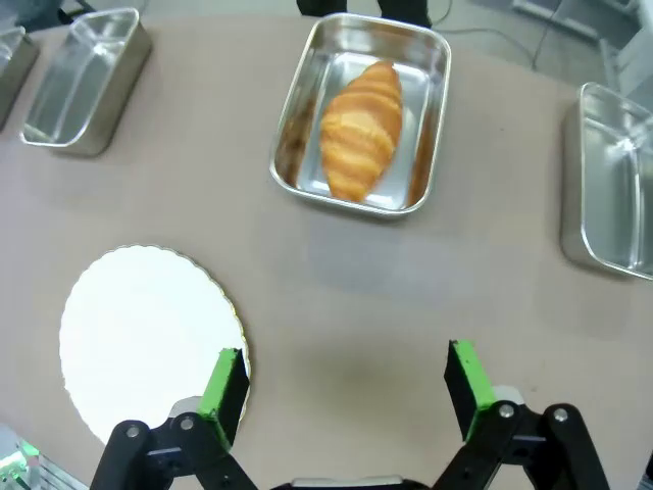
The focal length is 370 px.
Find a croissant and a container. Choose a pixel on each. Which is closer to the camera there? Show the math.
Croissant: pixel (361, 119), depth ≈ 28.5 cm
Container: pixel (345, 43), depth ≈ 32.3 cm
Depths: 28.5 < 32.3
Closer: croissant
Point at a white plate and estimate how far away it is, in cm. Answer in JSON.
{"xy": [148, 324], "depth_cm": 31.9}
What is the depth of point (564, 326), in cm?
29.6
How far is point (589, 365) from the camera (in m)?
0.288
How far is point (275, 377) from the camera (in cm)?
31.1
